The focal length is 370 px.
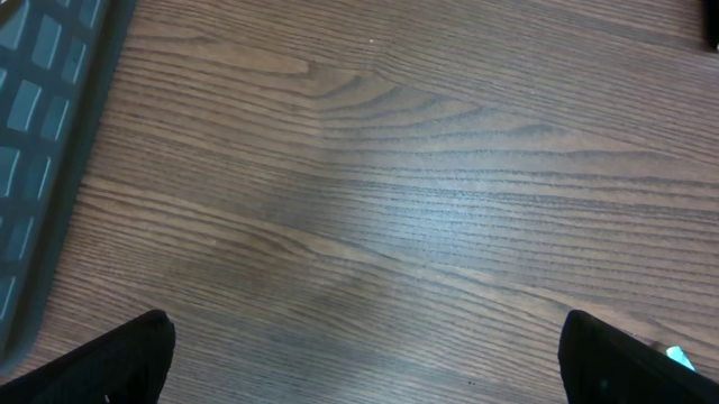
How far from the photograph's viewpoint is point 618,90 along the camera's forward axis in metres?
0.273

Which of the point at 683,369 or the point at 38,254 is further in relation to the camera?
the point at 38,254

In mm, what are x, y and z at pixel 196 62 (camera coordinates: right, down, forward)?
(-123, -105, 270)

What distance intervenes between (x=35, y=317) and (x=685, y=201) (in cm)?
47.1

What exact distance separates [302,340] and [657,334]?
0.835 feet

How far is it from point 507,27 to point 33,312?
0.393 metres

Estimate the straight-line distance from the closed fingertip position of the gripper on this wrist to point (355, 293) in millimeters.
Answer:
167

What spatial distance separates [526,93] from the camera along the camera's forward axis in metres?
0.272

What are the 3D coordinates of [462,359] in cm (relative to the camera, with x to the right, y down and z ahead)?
(7.1, 11.1, 25.7)

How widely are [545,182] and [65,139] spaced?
0.323 meters

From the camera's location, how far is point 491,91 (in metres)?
0.272

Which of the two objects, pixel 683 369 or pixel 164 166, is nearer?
pixel 683 369

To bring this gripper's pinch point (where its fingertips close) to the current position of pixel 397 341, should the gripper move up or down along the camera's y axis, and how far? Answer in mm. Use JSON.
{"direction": "down", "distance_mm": 64}

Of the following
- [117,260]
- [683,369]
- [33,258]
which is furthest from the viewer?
[117,260]

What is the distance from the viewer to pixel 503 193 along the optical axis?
0.872 feet

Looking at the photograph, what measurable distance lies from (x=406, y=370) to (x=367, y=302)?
2.16 inches

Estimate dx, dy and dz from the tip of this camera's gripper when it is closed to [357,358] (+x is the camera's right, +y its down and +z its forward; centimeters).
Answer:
(-0.1, 7.5, 16.1)

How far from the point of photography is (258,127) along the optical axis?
267mm

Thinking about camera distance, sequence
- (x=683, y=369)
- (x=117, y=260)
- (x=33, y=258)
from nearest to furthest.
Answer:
(x=683, y=369) → (x=33, y=258) → (x=117, y=260)

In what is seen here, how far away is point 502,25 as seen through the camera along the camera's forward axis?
276 millimetres

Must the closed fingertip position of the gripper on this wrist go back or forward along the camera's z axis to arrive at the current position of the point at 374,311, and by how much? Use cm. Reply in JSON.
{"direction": "forward", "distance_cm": 16.3}

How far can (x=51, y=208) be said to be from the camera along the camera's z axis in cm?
22.9

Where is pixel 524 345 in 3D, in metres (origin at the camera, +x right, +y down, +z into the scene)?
(0.116, 0.101, 0.258)

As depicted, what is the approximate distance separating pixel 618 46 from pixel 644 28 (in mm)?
25

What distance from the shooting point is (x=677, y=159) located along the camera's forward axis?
0.884 ft

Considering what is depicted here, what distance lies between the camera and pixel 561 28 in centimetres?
27.6

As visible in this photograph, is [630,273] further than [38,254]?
Yes
